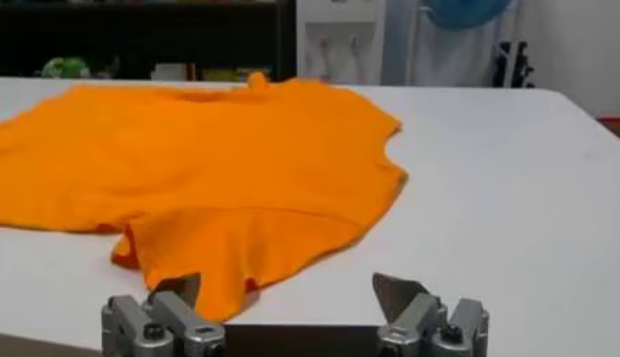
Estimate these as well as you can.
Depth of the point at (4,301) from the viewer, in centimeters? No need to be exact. 29
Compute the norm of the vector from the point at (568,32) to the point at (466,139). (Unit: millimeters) 1613
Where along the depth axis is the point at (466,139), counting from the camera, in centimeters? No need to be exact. 55
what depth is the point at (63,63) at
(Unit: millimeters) 1845
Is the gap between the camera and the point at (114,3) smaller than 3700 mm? yes
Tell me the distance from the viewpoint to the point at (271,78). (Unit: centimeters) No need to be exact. 194
